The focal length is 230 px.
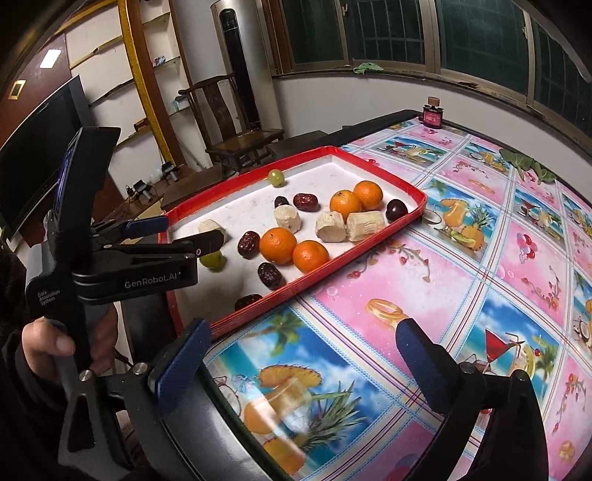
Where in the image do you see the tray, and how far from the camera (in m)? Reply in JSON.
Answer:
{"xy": [374, 240], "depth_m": 0.210}

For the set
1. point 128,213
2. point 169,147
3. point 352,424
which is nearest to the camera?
point 352,424

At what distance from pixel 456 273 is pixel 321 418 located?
0.608 ft

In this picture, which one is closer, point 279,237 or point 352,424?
point 352,424

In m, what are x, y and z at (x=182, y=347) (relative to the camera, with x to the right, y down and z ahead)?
(-0.048, 0.038, 0.078)

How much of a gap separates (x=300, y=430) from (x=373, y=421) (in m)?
0.052

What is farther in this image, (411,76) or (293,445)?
(411,76)

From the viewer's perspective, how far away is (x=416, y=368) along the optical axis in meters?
0.075

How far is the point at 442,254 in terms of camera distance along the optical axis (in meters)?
0.213

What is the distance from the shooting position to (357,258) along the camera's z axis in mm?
228

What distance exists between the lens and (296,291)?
193 mm

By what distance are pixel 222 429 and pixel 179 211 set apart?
0.912 ft

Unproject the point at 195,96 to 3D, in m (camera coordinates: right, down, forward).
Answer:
(-0.774, -1.141, 1.220)

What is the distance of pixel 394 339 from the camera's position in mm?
165

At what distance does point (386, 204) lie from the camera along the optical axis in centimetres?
27.2

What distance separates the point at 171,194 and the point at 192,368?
125.9 cm

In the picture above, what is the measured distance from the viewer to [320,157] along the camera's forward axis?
0.362 meters

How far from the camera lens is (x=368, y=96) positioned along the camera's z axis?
1220 millimetres
